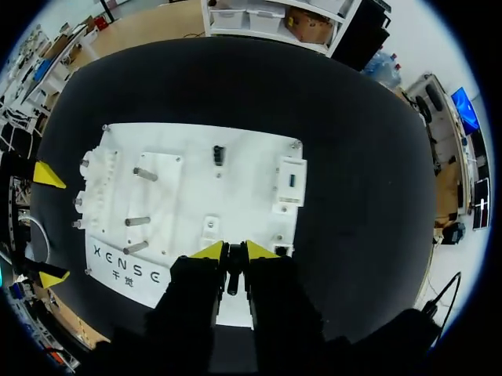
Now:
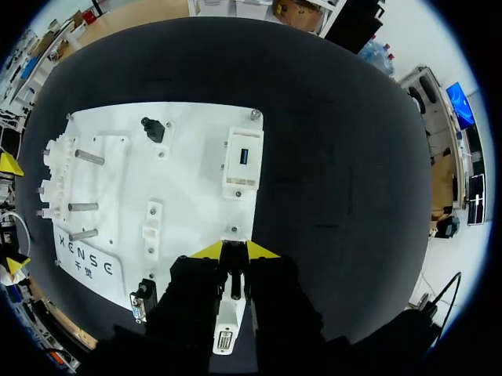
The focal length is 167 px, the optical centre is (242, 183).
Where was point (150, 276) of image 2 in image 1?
hidden
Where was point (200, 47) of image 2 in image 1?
[239, 73]
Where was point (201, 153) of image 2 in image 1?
[254, 176]
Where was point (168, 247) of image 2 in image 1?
hidden
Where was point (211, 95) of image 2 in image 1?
[257, 124]
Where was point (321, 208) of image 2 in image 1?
[345, 220]
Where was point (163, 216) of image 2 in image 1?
[220, 229]
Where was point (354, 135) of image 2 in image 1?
[370, 157]
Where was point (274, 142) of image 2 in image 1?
[310, 166]
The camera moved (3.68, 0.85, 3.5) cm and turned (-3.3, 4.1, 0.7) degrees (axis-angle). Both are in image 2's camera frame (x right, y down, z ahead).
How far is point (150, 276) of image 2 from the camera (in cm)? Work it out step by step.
In image 1: hidden, so can't triangulate
Depth by eye ≈ 13.0 cm
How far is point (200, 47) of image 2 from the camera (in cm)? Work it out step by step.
In image 1: (239, 73)
Lens distortion: too large to triangulate
Depth by eye ≈ 16.6 cm
